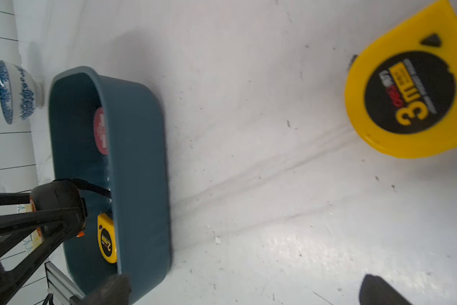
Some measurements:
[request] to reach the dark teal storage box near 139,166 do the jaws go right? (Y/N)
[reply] N
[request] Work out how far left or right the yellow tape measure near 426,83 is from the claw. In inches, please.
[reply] 3.1 right
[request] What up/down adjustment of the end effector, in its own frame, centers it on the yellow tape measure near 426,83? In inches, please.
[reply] 2.6 up
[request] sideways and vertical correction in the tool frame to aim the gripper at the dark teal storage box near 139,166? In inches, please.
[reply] 4.1 left; 1.3 down
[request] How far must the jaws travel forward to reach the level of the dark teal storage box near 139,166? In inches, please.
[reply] 5.7
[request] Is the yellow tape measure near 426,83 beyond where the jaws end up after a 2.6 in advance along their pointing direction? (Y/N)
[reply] N
